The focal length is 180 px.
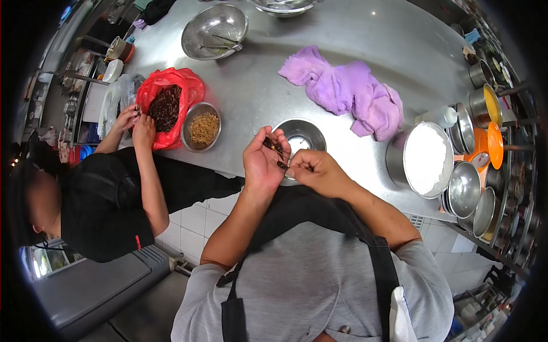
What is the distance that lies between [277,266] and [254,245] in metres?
0.07

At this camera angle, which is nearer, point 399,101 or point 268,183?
point 268,183

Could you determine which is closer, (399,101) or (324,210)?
(324,210)

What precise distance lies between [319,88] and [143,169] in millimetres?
563

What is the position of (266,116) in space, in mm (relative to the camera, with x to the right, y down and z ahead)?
(-34, -172, 498)

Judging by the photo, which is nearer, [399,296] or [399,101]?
[399,296]

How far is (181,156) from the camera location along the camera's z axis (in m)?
0.57

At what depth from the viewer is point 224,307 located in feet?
0.54

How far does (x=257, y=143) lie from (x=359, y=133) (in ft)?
1.00

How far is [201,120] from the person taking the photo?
509 millimetres

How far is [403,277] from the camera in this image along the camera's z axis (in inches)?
6.30

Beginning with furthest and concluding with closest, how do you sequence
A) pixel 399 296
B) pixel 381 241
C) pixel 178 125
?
1. pixel 178 125
2. pixel 381 241
3. pixel 399 296

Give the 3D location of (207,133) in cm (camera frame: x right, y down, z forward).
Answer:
(-22.4, -13.1, 51.2)

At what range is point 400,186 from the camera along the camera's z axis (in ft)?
1.47

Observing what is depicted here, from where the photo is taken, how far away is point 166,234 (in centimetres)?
160.2

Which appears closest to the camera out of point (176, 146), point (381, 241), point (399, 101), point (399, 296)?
point (399, 296)

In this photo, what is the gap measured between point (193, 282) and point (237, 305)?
159 mm

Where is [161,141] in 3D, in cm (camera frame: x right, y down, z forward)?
(-38.4, -10.9, 47.8)

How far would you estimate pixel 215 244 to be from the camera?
342mm

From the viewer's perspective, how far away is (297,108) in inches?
19.00

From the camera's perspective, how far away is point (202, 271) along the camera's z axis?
0.29 m

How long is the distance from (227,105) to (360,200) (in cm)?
47.0

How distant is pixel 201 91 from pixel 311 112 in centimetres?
37.2
